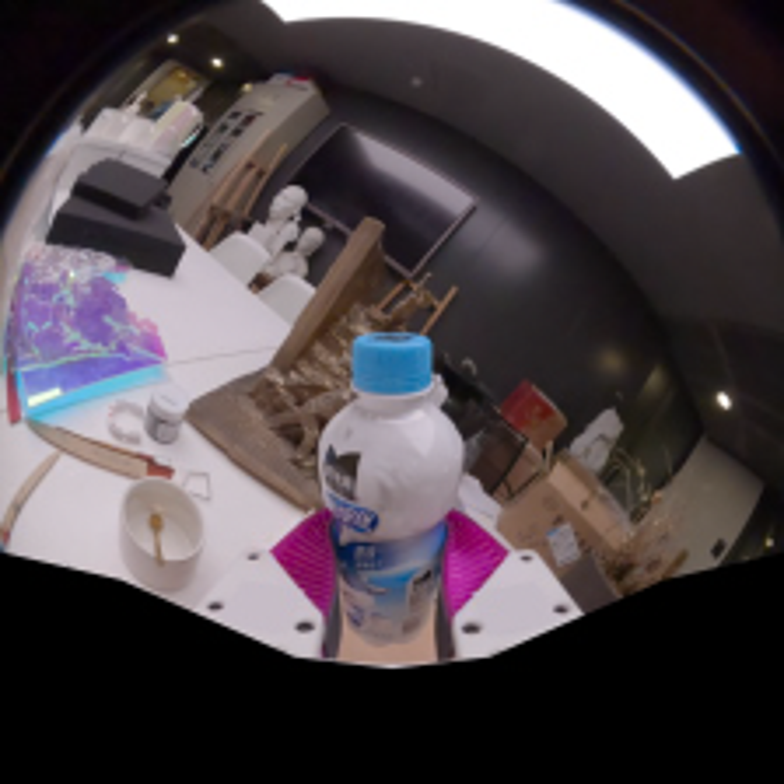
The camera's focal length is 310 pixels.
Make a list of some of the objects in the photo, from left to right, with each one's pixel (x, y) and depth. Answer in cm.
- small glass jar: [166, 411]; 29.3 cm
- wooden easel: [232, 201]; 202.0 cm
- white chair: [243, 257]; 150.0 cm
- white plaster bust: [278, 229]; 207.9 cm
- white chair: [285, 295]; 136.8 cm
- white plaster bust: [309, 243]; 210.3 cm
- black television: [351, 176]; 214.4 cm
- cardboard box: [530, 411]; 198.4 cm
- cardboard box: [561, 516]; 72.7 cm

